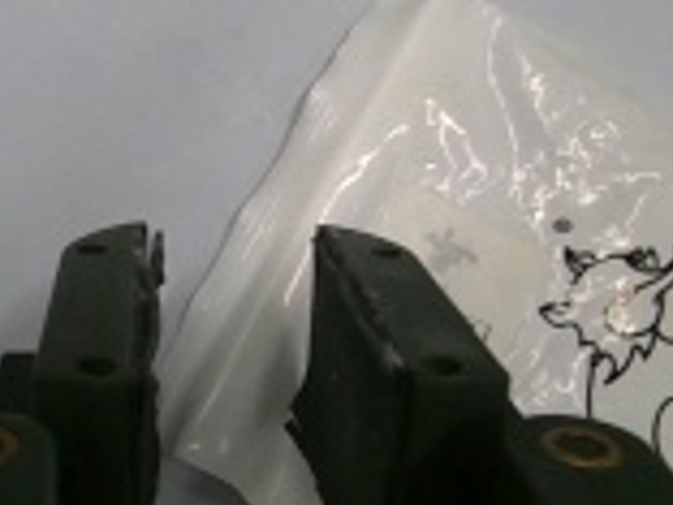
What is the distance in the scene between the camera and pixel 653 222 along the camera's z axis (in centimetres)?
13.1

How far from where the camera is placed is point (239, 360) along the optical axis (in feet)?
0.361

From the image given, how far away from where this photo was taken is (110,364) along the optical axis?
74 mm

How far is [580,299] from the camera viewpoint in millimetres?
124

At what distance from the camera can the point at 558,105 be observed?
136 mm

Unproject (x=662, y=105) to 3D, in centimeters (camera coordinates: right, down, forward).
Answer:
(4.4, -2.0, 14.2)

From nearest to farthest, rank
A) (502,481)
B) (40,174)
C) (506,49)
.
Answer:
(502,481), (40,174), (506,49)

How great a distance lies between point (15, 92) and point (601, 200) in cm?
7.8

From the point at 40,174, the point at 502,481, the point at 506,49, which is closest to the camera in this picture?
the point at 502,481

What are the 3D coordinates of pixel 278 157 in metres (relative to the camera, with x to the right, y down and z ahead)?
(-0.008, -0.012, 0.123)

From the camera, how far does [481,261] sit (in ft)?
0.404

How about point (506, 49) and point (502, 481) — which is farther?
point (506, 49)

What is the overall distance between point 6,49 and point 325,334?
61 mm

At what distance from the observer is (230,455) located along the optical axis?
105 mm

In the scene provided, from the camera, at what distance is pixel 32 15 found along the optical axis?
12.3cm

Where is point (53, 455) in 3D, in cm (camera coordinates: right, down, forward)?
(-2.1, 1.5, 6.6)

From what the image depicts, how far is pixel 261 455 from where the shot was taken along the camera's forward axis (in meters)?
0.105

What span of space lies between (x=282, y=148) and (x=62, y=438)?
6.2 centimetres

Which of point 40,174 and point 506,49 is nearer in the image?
point 40,174

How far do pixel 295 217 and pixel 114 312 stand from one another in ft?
0.140

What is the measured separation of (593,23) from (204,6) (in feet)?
0.186

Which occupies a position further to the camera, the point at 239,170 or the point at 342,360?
the point at 239,170
